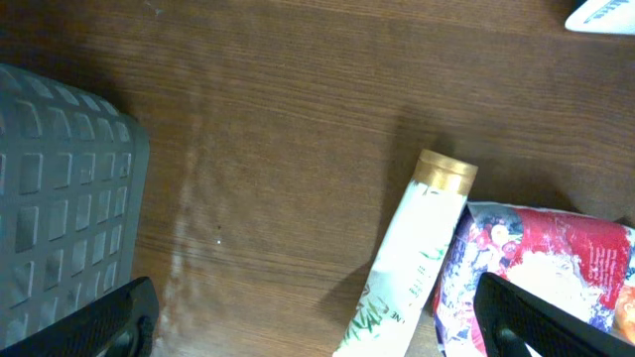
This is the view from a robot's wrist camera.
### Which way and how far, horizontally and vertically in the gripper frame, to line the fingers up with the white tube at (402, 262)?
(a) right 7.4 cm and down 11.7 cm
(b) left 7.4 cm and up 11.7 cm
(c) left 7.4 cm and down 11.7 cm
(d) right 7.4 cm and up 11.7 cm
a

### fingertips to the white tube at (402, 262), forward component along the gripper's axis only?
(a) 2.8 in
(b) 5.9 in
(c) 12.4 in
b

